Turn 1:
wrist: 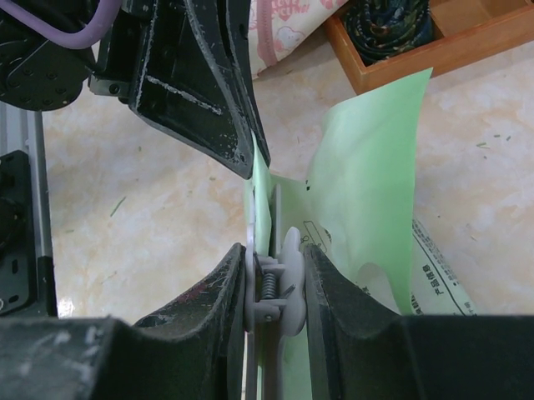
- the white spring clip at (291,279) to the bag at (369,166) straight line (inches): 3.1
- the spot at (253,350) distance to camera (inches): 4.7
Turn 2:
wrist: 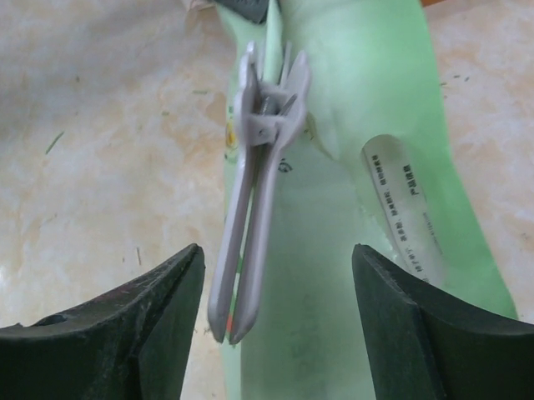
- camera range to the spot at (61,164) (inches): 13.9
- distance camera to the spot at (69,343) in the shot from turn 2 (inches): 2.4
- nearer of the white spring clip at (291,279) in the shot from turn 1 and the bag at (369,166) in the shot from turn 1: white spring clip
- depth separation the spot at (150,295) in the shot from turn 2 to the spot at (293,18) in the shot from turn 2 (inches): 4.0
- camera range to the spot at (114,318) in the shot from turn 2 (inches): 3.0
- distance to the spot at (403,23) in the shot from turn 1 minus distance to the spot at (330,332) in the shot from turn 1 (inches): 10.2
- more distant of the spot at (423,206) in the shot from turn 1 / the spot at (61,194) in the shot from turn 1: spot at (61,194) in the shot from turn 1
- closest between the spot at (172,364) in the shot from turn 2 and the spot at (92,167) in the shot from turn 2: spot at (172,364) in the shot from turn 2
